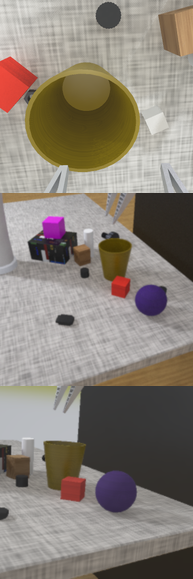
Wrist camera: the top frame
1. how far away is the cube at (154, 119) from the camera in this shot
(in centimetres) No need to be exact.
Roughly 24 cm from the viewpoint.
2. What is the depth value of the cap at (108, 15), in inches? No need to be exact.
Somewhere near 8 in.
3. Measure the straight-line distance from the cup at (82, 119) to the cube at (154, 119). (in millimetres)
It comes to 80 mm.
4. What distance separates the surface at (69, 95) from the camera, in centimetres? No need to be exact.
Its depth is about 24 cm.
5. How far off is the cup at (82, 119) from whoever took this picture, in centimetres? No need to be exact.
Depth: 23 cm.
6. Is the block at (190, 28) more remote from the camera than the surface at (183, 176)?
no
